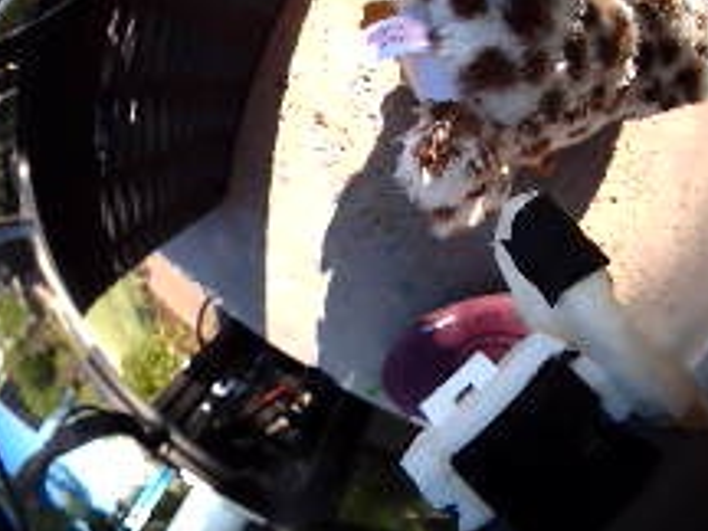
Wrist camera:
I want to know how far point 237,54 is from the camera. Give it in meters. 0.107 m
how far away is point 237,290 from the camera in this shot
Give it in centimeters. 27.3 cm
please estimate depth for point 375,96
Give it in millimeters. 123 mm
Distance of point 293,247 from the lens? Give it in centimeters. 20.4 cm
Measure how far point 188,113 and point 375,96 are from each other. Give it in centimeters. 10.6 cm
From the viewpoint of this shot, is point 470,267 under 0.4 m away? yes
